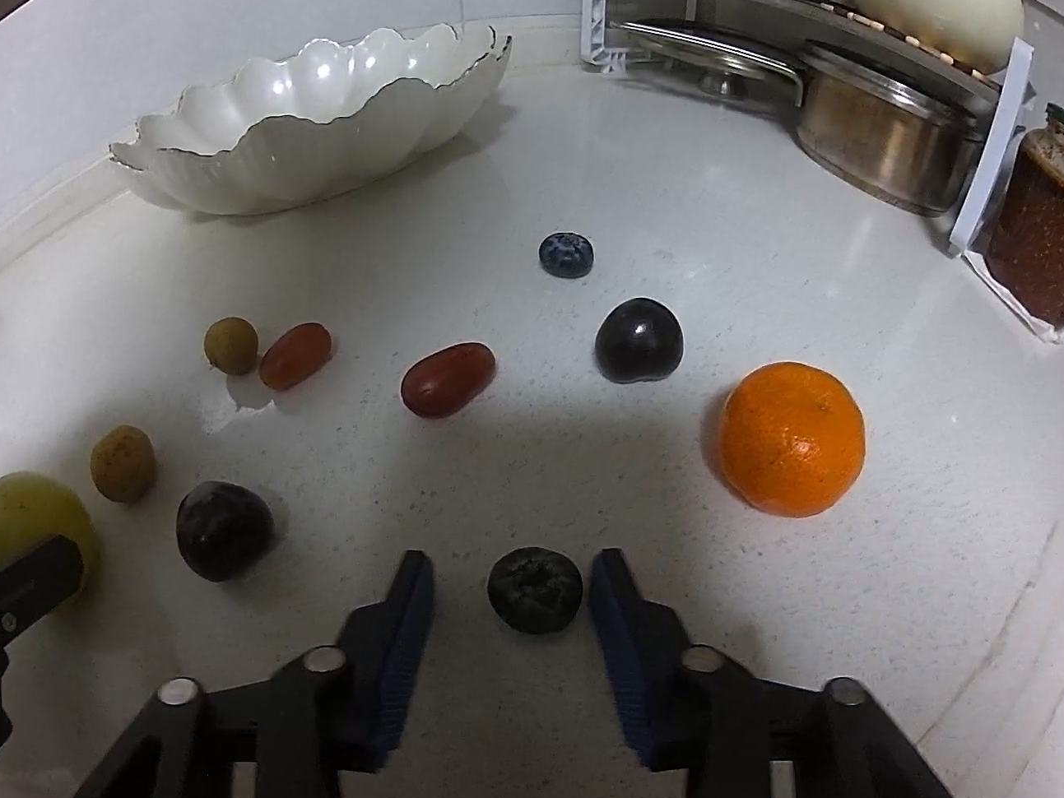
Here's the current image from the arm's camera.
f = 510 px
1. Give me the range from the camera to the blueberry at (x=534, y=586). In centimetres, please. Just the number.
11
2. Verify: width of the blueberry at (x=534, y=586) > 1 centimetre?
yes
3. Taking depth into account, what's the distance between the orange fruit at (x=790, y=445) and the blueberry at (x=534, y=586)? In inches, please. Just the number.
3
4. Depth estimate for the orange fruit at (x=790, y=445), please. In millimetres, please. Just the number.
116
